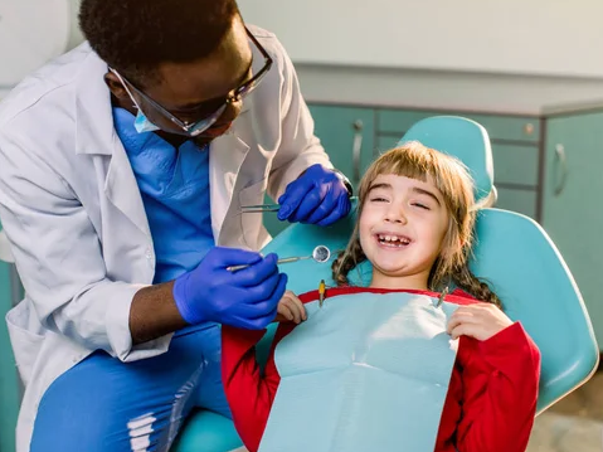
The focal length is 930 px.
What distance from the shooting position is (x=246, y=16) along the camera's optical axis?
3.35 metres

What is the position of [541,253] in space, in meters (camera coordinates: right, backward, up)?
(0.39, -1.54, -0.05)

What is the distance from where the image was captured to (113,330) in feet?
4.74

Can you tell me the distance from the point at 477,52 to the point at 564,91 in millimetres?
313

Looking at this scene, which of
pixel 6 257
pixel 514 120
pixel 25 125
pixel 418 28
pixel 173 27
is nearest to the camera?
pixel 173 27

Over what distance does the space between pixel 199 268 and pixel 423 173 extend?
0.46 meters

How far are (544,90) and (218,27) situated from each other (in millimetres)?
1993

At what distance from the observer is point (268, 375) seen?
1.53 meters

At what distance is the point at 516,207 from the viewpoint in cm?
276

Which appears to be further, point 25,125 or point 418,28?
point 418,28

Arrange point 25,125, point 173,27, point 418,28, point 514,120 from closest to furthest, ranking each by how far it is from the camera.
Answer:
point 173,27, point 25,125, point 514,120, point 418,28

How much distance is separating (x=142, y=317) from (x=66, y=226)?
0.21 m

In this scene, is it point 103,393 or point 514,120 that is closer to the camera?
point 103,393

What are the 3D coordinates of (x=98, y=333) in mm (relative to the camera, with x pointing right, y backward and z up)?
(-321, -1475, -169)

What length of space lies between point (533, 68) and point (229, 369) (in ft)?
6.44

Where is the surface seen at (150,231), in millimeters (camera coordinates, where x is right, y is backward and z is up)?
(-265, -1633, -9)

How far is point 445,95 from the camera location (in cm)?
297

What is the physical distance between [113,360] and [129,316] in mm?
187

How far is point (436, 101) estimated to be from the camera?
2856 mm

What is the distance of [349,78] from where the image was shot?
3231 millimetres

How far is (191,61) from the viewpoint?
4.23 ft

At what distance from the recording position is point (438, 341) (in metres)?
1.38

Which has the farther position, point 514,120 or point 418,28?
point 418,28
